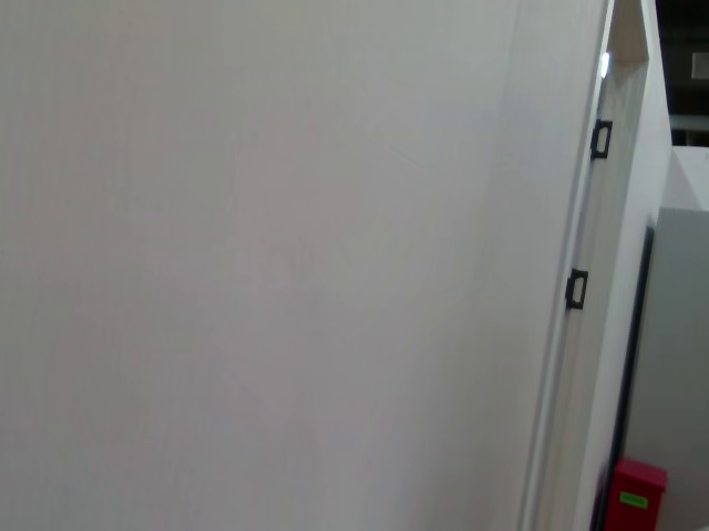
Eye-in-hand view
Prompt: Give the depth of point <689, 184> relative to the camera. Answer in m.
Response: 2.16 meters.

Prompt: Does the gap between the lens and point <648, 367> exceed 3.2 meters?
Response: No.

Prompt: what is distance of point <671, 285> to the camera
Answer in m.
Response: 1.95 meters.

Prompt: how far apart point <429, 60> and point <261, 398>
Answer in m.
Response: 0.36 meters.

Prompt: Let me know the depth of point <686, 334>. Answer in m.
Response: 1.91 meters.

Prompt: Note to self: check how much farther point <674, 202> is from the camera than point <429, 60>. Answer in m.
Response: 1.53 meters.

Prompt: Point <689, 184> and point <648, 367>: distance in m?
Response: 0.63 meters.

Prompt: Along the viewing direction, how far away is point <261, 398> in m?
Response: 0.48 meters.

